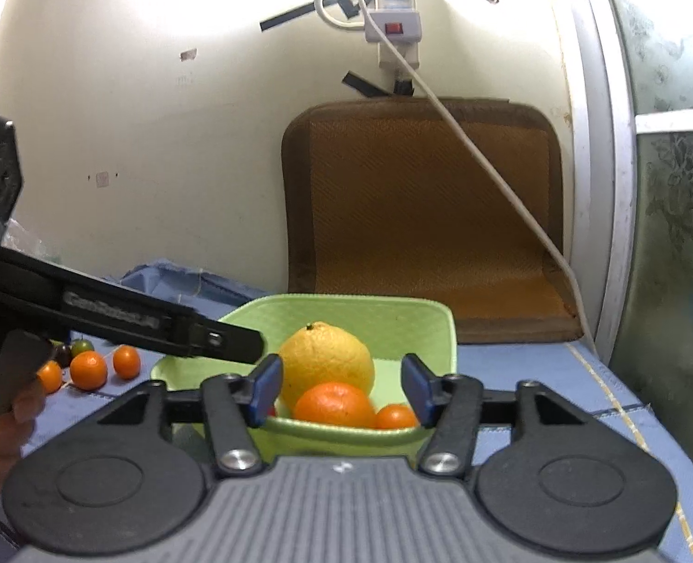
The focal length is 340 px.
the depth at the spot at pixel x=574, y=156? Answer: About 398 mm.
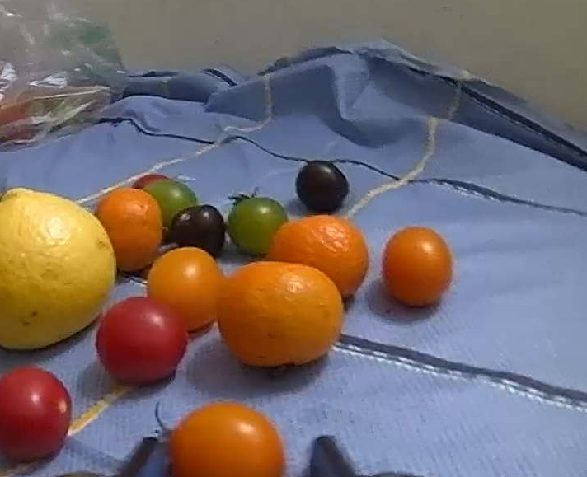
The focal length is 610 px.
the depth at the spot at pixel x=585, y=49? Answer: About 390 mm.
